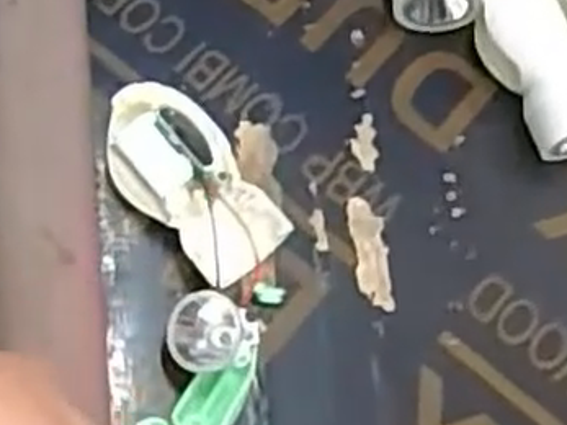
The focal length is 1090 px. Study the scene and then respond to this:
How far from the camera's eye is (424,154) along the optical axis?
37.0cm

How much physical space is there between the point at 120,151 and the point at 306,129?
0.069 m

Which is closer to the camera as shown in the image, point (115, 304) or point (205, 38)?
point (115, 304)

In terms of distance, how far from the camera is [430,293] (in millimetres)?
352

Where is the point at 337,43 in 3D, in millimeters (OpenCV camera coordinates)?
(19, -59, 380)

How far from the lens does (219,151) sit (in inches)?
13.20

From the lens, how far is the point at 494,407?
0.342 metres

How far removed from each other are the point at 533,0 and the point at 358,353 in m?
0.133

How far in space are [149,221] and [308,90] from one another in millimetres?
74

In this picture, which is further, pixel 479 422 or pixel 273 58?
pixel 273 58

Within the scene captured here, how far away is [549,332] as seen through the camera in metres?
0.354

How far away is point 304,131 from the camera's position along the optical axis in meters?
0.364

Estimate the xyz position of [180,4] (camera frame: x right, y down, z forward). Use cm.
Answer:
(-3.5, -7.2, 37.2)

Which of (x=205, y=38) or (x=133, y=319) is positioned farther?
(x=205, y=38)

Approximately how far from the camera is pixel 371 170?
0.364 meters

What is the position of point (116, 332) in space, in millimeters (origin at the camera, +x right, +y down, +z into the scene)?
(-50, 36, 325)

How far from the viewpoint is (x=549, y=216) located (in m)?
0.372

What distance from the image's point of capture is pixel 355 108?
371 mm

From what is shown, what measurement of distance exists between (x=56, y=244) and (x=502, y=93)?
16.5 centimetres

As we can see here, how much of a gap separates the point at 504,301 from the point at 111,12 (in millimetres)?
159

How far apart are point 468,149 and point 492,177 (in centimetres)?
1.2
